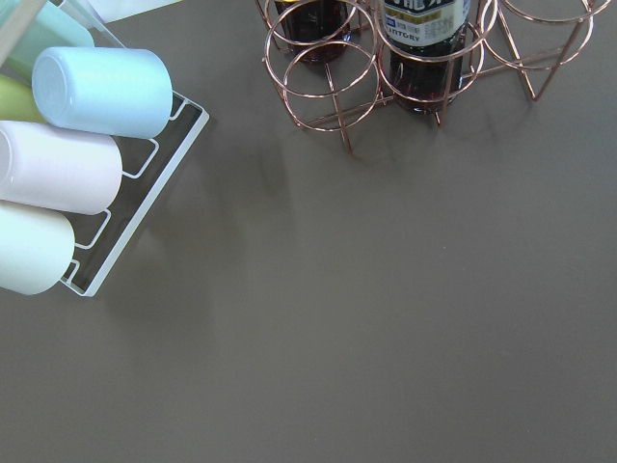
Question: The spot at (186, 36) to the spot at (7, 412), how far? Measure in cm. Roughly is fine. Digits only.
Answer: 44

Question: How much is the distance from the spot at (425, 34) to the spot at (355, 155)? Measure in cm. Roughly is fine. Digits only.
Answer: 14

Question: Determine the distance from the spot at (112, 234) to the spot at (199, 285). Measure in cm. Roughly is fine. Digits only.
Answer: 11

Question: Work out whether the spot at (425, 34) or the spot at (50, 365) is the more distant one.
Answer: spot at (50, 365)

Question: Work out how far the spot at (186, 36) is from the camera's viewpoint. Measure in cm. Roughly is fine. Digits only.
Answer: 50

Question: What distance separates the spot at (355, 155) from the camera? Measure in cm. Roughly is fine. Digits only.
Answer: 43

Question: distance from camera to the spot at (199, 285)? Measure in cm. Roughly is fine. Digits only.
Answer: 44

